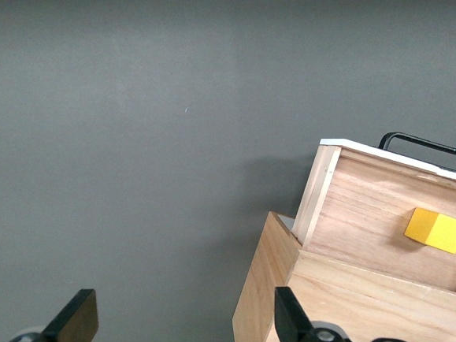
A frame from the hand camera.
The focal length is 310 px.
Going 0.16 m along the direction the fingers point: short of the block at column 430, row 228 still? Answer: Yes.
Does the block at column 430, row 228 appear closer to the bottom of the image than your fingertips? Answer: No.
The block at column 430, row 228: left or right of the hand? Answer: The block at column 430, row 228? right.
